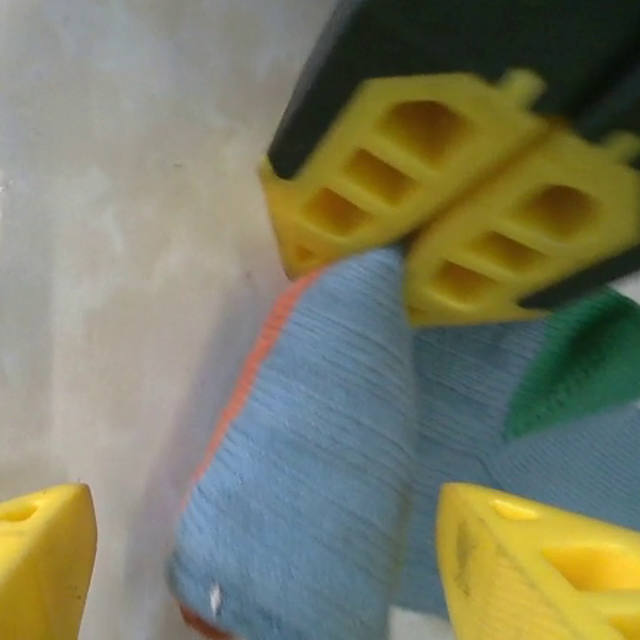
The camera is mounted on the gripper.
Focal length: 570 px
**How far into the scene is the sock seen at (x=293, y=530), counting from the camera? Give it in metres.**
0.087m.

